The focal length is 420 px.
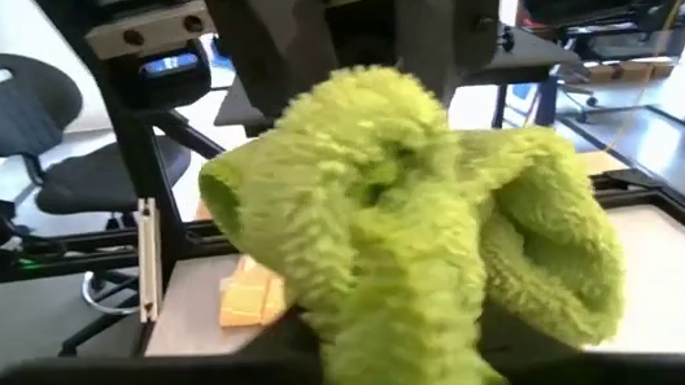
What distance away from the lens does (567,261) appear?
0.304 ft

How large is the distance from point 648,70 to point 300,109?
191.20 inches

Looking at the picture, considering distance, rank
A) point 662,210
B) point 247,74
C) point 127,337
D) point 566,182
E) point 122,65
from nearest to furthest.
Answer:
point 566,182 < point 247,74 < point 122,65 < point 127,337 < point 662,210

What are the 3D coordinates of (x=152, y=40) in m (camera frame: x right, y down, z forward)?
(-0.061, -0.049, 0.136)

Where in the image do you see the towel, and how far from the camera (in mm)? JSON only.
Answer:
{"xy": [401, 209], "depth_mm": 68}

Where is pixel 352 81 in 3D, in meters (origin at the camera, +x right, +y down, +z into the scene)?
(0.002, -0.020, 0.075)

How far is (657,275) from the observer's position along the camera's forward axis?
20.55 inches

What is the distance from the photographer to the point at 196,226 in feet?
2.10

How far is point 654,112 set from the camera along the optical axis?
10.873 ft

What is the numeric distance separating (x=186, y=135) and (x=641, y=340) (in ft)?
1.82

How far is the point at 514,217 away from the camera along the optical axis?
0.306 feet

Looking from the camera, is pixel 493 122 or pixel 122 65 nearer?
pixel 122 65

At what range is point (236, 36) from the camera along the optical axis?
0.380ft

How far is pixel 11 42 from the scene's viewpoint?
2.79 meters

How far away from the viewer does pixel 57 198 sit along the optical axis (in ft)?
3.91

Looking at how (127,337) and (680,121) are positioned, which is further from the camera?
(680,121)

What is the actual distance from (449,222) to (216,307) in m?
0.51

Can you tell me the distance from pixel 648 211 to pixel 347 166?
0.74 meters
